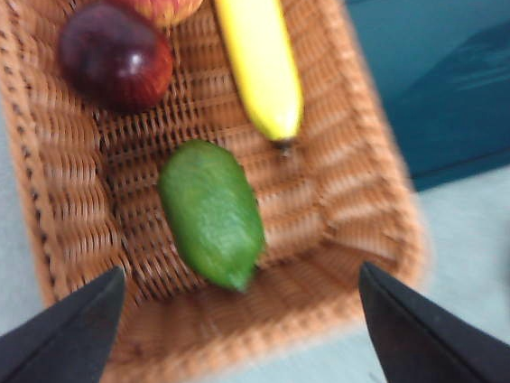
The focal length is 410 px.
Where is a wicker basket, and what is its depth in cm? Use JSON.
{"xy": [39, 187], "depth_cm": 20.6}
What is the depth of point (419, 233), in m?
0.23
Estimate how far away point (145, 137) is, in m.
0.27
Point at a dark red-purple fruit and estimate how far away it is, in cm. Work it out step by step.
Pixel: (115, 55)
Endpoints: (90, 100), (139, 15)
Size in pixels = sqrt((139 - 90)**2 + (100 - 15)**2) = 98 px
Real size ~ 5.4 cm
Depth = focal length * real size / size in pixels = 410 * 5.4 / 98 = 22.6 cm
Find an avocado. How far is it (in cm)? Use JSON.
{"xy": [211, 216], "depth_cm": 21.4}
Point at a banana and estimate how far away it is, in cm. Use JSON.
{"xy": [255, 51], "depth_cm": 25.2}
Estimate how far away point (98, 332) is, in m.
0.10
